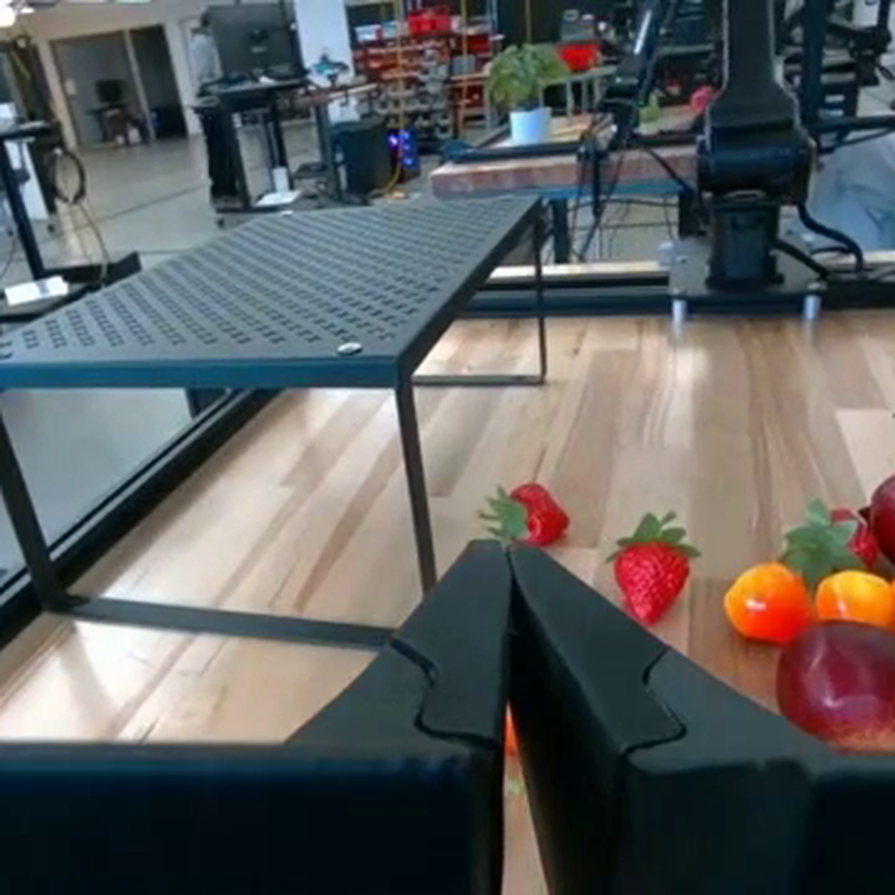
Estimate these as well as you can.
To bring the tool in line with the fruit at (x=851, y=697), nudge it right.
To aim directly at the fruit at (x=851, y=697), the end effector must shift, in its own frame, down.
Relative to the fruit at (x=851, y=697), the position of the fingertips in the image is higher.
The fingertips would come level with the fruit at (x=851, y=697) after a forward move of 4.9 inches.
